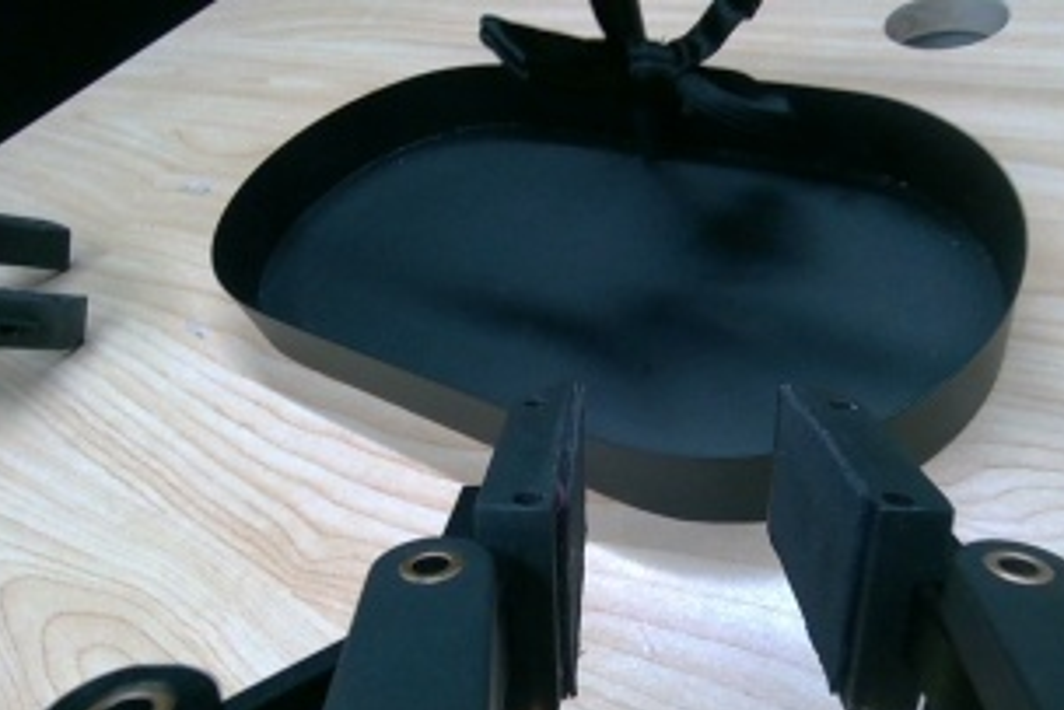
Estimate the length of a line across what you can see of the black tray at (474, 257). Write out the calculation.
Actual span: about 27.6 cm
Opposite edges: (217, 269), (1006, 318)
Span in pixels = sqrt((1006 - 217)^2 + (318 - 269)^2) = 791 px
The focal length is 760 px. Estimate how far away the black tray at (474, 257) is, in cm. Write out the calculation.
Depth = focal length * actual span / span in pixels = 760 * 27.6 / 791 = 26.5 cm
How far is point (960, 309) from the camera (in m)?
0.218
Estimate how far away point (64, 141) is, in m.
0.477
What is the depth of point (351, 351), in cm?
23.0
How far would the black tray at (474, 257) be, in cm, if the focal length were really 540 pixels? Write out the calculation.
Depth = focal length * actual span / span in pixels = 540 * 27.6 / 791 = 18.8 cm
